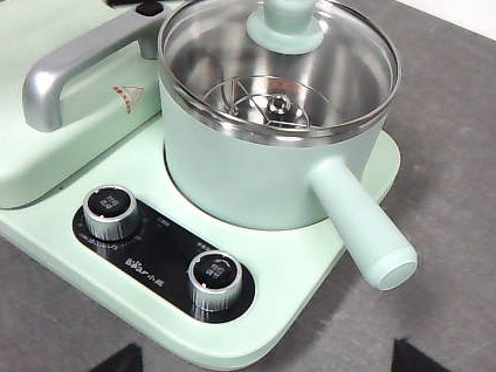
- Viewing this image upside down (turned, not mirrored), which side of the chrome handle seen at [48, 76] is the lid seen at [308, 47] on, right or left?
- Left
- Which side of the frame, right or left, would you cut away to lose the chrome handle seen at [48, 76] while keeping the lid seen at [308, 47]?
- Left
